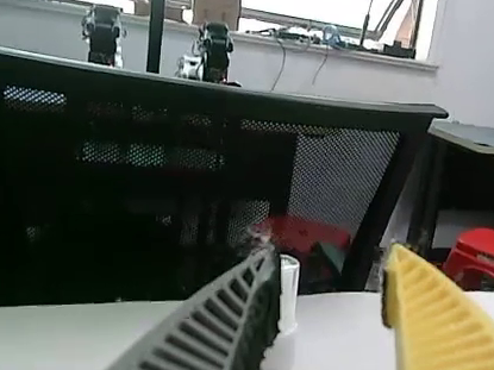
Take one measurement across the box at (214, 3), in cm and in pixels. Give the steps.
Physical span ≈ 15.6 cm
Opposite edges: (193, 0), (240, 8)
Span in pixels = √((240 - 193)² + (8 - 0)²) = 48 px
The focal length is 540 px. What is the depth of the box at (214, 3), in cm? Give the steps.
Distance = focal length × physical span / span in pixels = 540 × 15.6 / 48 = 175.5 cm
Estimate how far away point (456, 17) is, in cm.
220.6
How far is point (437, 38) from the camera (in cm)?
220.1
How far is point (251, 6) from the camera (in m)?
2.06
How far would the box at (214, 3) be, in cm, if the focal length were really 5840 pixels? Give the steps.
Distance = focal length × physical span / span in pixels = 5840 × 15.6 / 48 = 1898.0 cm
